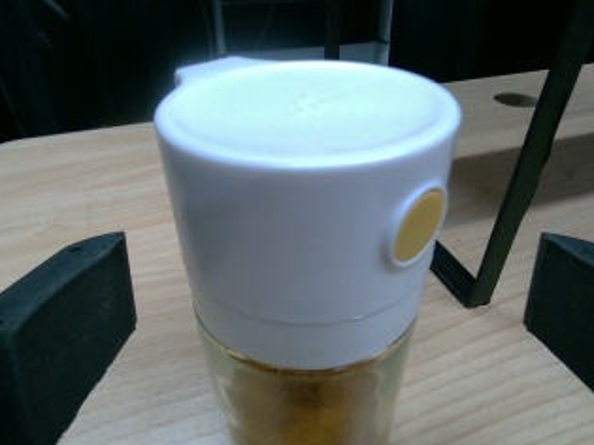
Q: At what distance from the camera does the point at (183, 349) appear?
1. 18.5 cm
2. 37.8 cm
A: 1.
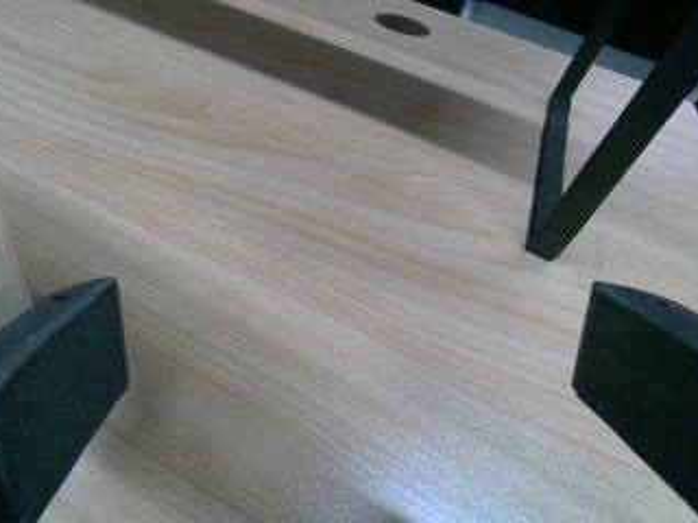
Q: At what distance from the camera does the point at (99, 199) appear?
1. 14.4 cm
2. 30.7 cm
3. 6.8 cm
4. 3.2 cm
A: 1.
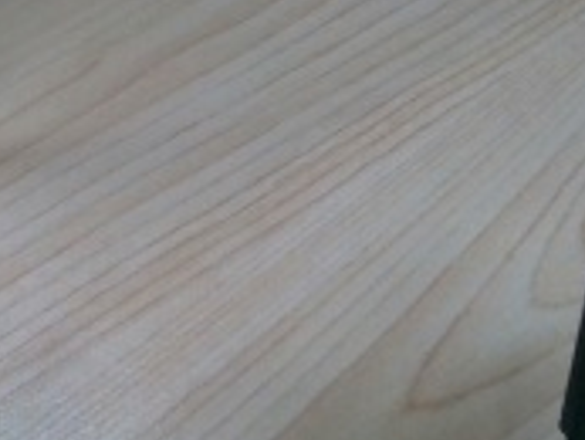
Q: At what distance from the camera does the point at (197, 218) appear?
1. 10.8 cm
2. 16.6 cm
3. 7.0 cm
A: 2.
